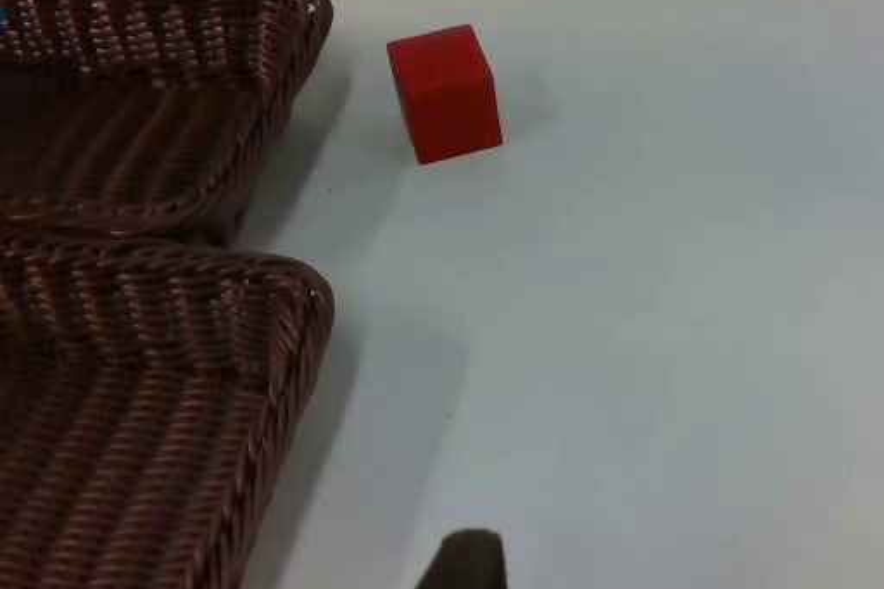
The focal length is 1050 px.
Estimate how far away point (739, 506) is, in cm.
43.1
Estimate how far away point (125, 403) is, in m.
0.476
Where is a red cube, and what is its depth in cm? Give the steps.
Position in the image: (444, 94)
Endpoints: (432, 31), (463, 155)
Size in the image = sqrt((463 - 432)**2 + (155 - 31)**2) = 128 px
True size ~ 6.9 cm
Distance from the camera = focal length * true size / size in the image = 1050 * 6.9 / 128 = 56.6 cm
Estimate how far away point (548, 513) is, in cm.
43.6
